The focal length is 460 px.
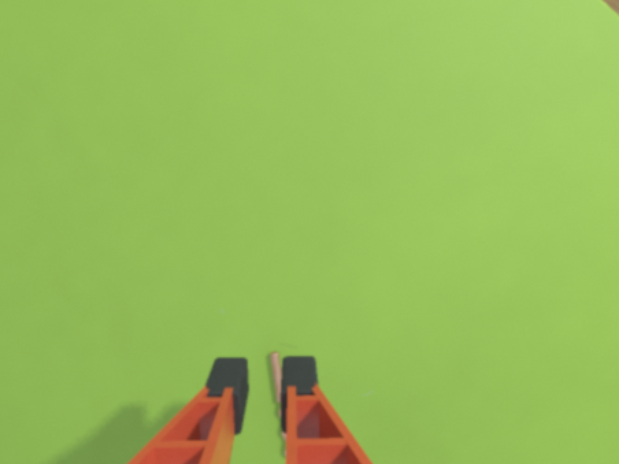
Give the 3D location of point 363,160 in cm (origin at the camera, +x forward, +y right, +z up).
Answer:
(20.6, 2.4, 3.1)

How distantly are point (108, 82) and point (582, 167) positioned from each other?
20.9cm

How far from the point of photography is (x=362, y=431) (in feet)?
0.742

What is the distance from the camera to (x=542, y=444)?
22.6 cm

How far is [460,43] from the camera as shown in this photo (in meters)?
0.199

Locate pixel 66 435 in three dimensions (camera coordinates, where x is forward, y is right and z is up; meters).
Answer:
(0.229, -0.127, -0.107)

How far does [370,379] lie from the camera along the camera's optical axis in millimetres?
222

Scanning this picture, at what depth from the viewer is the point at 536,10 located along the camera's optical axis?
19.6 centimetres

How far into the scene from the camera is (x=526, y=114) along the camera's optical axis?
202mm

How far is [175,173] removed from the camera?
208 mm

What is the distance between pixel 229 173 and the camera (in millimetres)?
208

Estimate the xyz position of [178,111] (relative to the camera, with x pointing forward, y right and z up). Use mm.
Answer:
(204, -58, 53)

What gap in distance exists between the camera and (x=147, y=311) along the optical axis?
218 millimetres
